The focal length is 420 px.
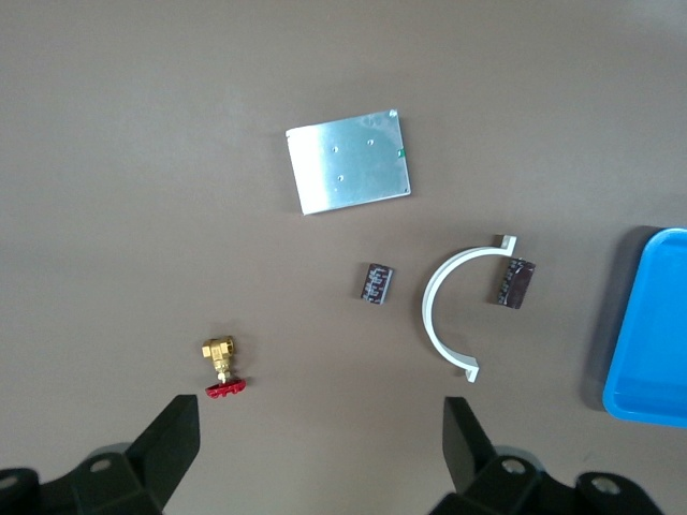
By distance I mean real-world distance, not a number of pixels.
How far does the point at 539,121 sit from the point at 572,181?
3.48 inches

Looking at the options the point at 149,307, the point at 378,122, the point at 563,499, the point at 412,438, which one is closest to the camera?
the point at 563,499

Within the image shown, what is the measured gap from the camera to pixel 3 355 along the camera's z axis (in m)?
0.566

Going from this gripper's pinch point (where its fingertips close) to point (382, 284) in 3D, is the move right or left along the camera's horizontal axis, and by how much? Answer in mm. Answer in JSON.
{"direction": "right", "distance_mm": 55}

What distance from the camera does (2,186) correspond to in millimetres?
523

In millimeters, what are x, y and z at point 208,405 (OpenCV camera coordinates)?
(-195, 201, 583)

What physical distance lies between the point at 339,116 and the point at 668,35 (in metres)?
0.405

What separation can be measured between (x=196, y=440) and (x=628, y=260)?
0.587 metres

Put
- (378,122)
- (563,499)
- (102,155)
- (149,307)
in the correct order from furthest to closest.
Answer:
(149,307) → (102,155) → (378,122) → (563,499)

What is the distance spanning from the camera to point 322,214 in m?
0.534

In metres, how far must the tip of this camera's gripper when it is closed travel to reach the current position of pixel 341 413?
0.450

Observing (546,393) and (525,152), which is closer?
(525,152)

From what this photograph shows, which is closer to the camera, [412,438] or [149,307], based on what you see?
[149,307]

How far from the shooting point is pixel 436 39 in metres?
0.495

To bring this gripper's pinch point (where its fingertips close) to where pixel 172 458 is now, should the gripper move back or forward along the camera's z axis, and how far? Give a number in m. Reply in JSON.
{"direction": "back", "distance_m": 0.036}

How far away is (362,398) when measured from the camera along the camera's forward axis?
1.914 ft

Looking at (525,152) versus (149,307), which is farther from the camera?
(149,307)

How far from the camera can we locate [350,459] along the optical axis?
60.1 cm

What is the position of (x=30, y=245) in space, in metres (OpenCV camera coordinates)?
(-0.412, -0.022, 0.537)

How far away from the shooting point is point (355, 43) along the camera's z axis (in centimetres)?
49.6

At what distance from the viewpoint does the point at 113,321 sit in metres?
0.558

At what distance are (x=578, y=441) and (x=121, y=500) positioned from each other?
67.4 cm

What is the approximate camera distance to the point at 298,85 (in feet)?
1.653

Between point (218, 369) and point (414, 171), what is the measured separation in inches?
14.30

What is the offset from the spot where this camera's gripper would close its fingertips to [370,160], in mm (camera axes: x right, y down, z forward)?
(38, -181, 320)

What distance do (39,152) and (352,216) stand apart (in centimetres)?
40.0

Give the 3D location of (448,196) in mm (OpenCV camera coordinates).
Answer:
(129, -83, 531)
